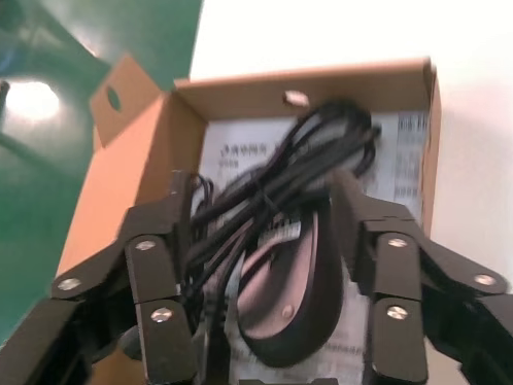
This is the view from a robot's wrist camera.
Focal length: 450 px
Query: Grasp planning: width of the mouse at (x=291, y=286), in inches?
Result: 2.4 in
